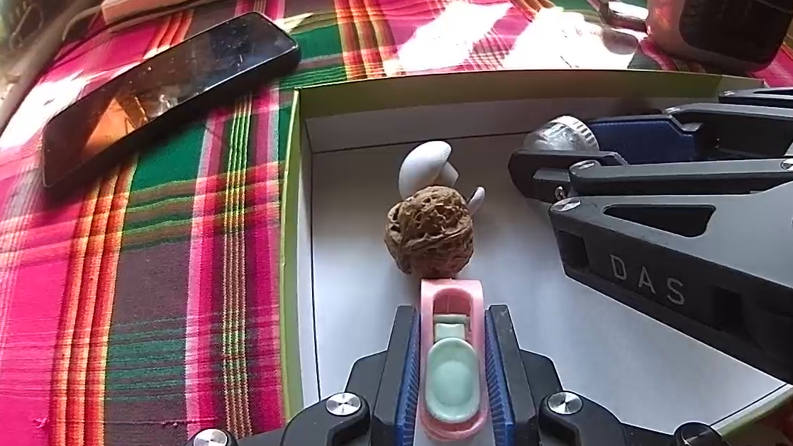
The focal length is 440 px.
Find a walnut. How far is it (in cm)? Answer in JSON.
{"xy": [428, 236], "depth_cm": 12.8}
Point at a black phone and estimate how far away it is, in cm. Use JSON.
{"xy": [246, 51], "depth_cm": 21.3}
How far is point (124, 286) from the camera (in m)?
0.14
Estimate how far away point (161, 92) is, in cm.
18.9
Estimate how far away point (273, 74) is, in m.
0.21
